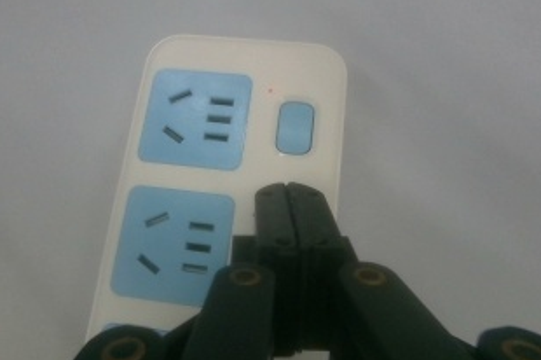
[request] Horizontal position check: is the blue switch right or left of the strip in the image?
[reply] right
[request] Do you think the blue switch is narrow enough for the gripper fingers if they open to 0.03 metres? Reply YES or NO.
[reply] YES
